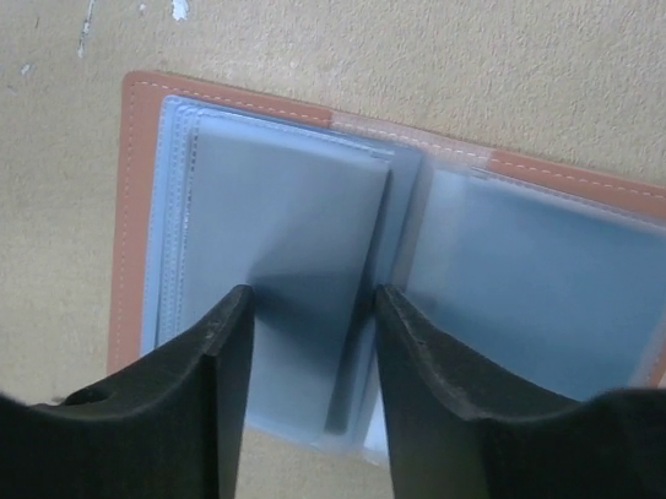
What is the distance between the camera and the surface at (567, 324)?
0.149 metres
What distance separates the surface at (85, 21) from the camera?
0.148 metres
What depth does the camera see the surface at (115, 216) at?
0.165 metres
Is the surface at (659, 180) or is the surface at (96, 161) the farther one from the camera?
The surface at (96, 161)
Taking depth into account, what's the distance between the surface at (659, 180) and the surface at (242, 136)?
0.109 metres
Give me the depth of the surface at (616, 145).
0.134 metres
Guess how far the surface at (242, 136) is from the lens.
0.148 metres
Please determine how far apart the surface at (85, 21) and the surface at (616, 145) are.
0.148 metres
